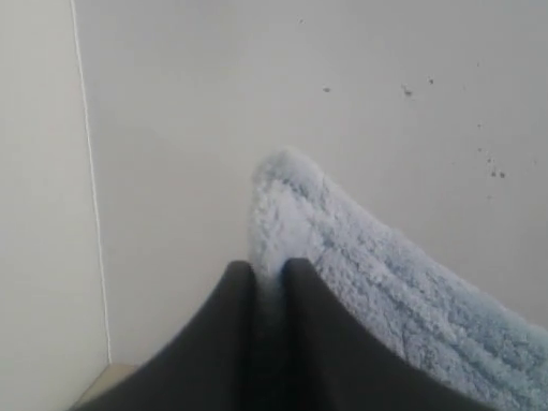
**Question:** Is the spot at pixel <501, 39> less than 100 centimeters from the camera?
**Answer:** Yes

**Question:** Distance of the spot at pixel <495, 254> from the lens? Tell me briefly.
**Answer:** About 65.1 centimeters.

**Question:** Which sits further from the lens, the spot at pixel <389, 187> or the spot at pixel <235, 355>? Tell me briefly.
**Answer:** The spot at pixel <389, 187> is farther.

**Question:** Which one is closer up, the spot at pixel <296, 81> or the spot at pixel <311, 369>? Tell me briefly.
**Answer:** The spot at pixel <311, 369> sits closer.

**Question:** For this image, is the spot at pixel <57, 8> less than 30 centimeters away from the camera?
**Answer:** No

